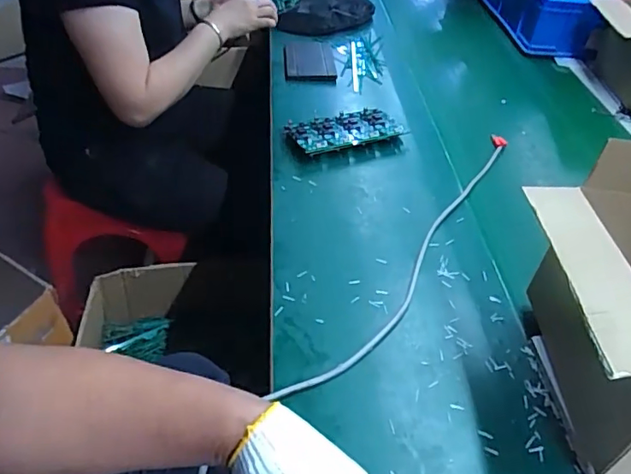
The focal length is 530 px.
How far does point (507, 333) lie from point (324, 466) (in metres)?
0.33

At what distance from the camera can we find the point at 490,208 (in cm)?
83.8

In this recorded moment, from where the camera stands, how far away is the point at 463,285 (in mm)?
683

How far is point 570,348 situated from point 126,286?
0.80 metres

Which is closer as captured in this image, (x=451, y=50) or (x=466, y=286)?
(x=466, y=286)

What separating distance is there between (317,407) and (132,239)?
2.374 feet

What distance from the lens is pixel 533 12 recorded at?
3.949 feet

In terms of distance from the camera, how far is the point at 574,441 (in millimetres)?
538

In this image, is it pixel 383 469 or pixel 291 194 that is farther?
pixel 291 194

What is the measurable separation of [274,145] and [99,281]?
1.458 feet

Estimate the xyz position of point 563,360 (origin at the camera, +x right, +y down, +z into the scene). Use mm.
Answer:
(280, 138, 602)

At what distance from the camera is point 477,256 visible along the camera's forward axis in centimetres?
72.6

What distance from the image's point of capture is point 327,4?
3.956 ft

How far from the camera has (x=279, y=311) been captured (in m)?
0.63

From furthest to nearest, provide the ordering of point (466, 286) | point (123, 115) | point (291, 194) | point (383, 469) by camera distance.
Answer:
point (123, 115) → point (291, 194) → point (466, 286) → point (383, 469)

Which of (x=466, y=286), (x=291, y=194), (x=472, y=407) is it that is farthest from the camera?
(x=291, y=194)

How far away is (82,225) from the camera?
111.9 cm

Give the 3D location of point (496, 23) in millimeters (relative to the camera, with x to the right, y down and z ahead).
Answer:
(498, -587, 1392)

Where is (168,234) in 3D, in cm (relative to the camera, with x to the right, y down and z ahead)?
(-30.9, -0.7, 112.9)

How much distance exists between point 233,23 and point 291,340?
1.997 ft

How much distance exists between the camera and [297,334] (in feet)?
2.01

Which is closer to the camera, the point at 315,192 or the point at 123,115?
the point at 315,192

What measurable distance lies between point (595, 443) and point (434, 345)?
18.1 cm
